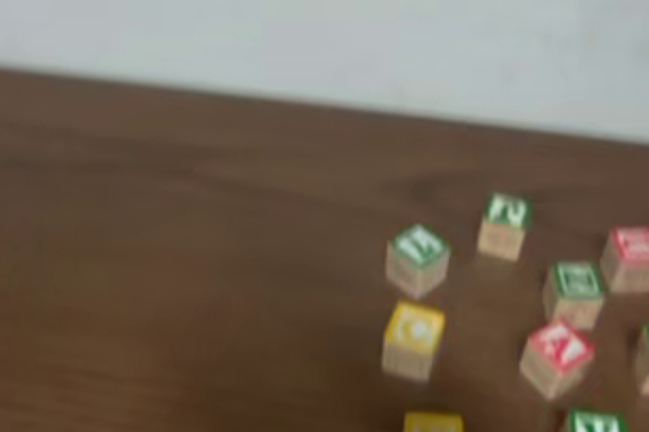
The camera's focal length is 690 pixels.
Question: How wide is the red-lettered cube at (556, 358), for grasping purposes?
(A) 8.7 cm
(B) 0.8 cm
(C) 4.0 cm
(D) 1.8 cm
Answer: C

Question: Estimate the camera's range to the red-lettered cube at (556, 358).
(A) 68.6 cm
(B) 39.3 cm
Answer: B

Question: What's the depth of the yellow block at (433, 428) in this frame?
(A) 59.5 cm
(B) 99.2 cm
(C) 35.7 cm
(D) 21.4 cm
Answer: C

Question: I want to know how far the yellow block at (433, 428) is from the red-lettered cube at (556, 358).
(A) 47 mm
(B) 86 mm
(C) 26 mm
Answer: B

